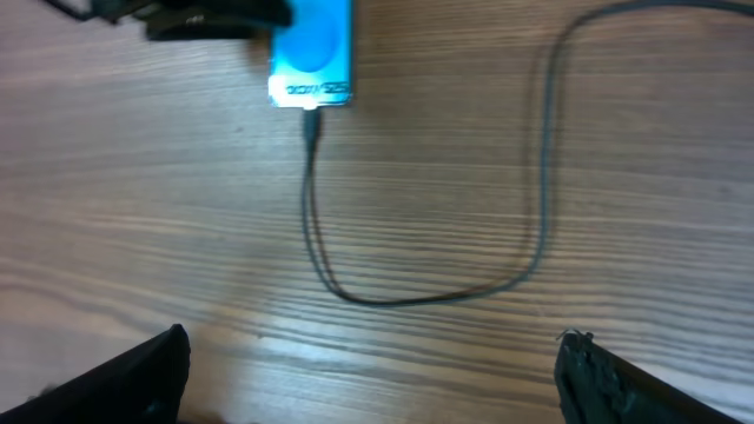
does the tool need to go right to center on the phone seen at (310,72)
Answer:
Nope.
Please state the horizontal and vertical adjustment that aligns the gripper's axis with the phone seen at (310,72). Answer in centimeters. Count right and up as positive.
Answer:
-5.1, 4.6
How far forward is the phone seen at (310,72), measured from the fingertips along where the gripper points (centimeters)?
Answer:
24.8
